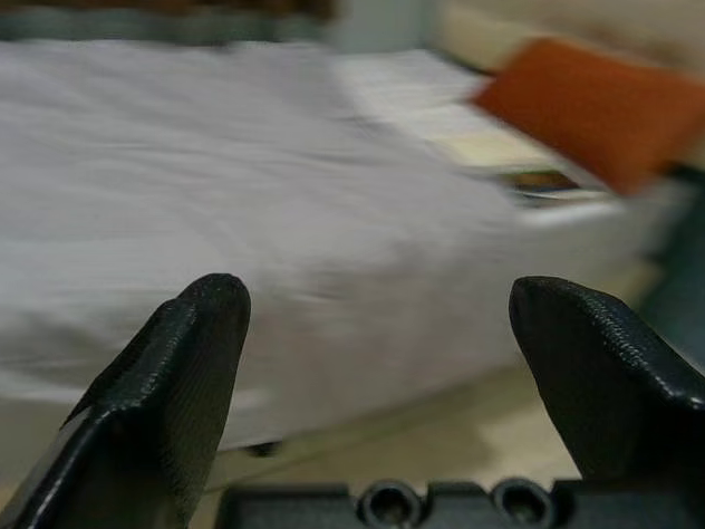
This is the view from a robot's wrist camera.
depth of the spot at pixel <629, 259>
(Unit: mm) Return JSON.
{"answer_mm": 908}
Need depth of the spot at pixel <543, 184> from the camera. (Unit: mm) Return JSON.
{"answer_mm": 783}
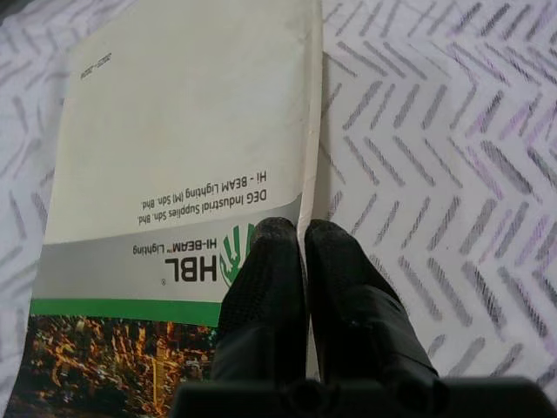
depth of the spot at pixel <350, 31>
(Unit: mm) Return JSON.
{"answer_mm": 230}
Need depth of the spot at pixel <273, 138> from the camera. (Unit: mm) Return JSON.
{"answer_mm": 120}
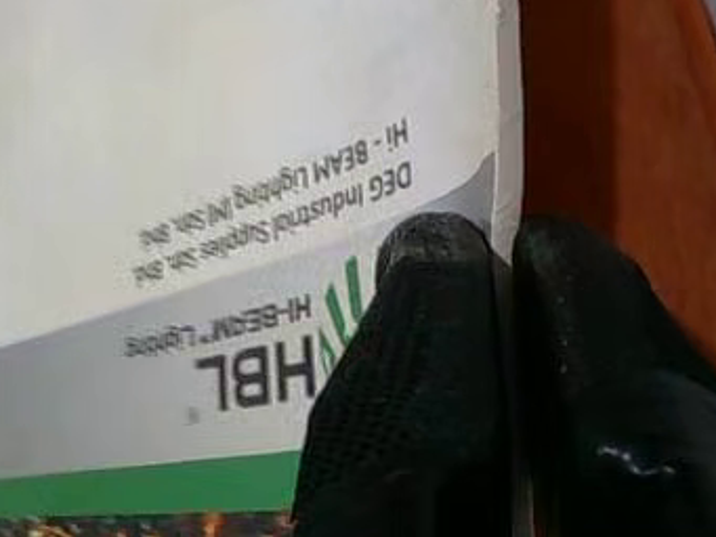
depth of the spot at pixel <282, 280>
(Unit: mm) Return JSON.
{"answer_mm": 136}
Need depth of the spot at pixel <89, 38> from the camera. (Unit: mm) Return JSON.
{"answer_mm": 183}
